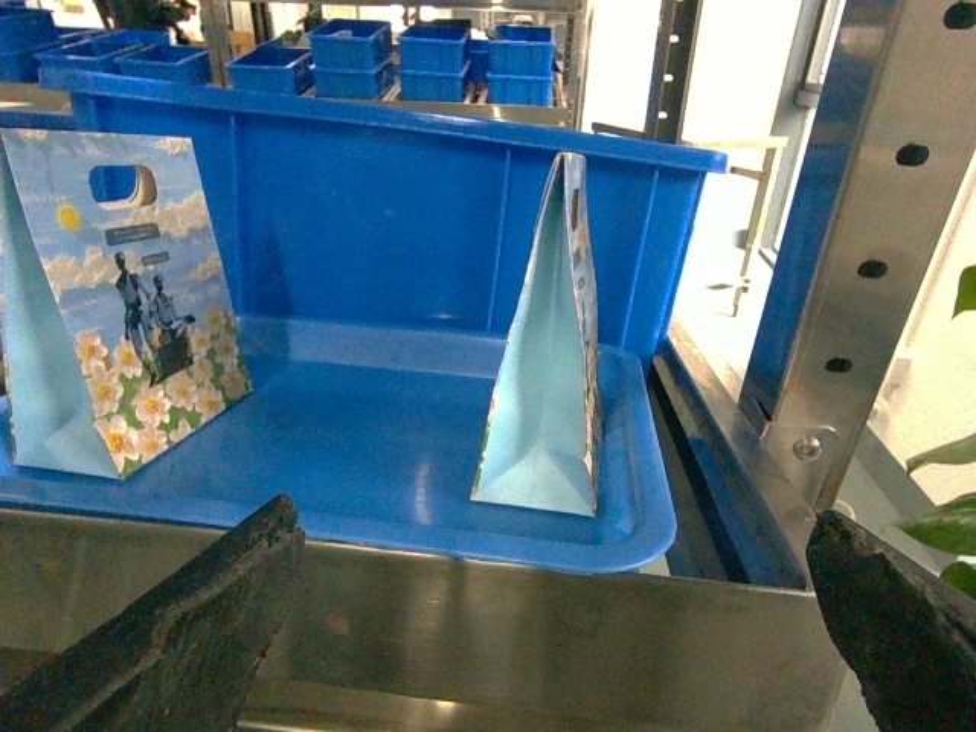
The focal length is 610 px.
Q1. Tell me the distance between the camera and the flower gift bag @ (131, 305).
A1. 30 cm

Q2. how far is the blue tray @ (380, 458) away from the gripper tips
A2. 24 cm

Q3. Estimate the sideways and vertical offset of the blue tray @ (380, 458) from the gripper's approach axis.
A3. Left by 7 cm / down by 13 cm

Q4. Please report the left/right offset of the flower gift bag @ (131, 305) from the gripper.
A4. Left by 19 cm

